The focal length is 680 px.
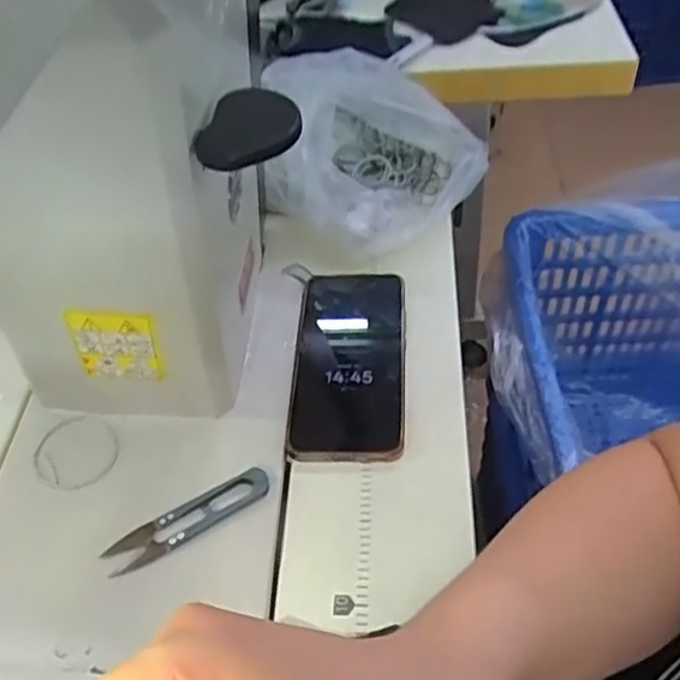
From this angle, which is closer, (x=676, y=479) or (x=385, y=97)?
(x=676, y=479)

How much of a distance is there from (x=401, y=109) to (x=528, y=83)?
0.232 metres

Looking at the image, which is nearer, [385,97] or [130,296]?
[130,296]

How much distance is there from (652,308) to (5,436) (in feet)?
2.737

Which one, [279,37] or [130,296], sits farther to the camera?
[279,37]

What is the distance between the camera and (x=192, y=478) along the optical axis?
1.415ft

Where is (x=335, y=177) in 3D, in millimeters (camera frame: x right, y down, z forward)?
(-3, -123, 516)

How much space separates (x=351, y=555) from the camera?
40.0 centimetres

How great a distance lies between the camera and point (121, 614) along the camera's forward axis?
1.219 ft

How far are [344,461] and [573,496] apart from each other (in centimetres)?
15.5

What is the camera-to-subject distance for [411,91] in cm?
55.1

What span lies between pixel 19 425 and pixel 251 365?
0.157 m

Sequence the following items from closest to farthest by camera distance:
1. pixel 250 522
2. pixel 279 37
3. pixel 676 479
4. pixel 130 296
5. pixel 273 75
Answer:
pixel 676 479, pixel 130 296, pixel 250 522, pixel 273 75, pixel 279 37

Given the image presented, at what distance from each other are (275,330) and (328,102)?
211mm

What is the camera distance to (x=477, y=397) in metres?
1.395

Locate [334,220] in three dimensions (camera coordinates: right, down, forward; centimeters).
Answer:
(-0.4, -9.2, 52.8)

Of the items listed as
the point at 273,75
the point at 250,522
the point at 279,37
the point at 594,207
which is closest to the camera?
the point at 250,522

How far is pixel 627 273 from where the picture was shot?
894mm

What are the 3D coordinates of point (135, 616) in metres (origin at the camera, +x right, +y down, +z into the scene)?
(-0.111, 0.150, 0.370)

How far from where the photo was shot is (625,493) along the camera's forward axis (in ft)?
1.063

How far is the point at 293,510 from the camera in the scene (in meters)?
0.420

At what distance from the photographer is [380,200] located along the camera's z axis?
515 millimetres

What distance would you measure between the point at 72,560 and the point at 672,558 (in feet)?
1.030
